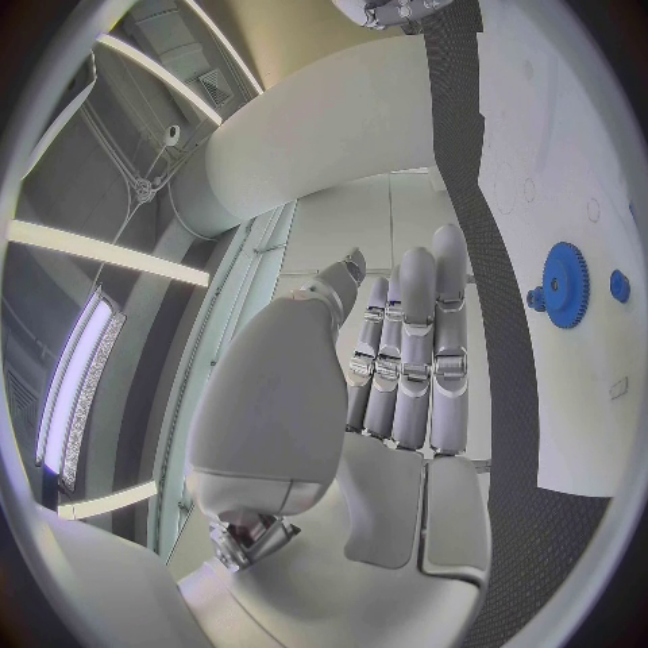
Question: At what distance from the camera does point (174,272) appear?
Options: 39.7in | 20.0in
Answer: 39.7in

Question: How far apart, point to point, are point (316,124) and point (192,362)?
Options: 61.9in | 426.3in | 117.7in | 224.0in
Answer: 61.9in

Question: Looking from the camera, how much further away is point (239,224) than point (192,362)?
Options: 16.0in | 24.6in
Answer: 24.6in

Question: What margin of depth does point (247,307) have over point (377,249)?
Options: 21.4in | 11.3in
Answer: 21.4in

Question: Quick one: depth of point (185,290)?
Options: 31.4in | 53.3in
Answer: 53.3in

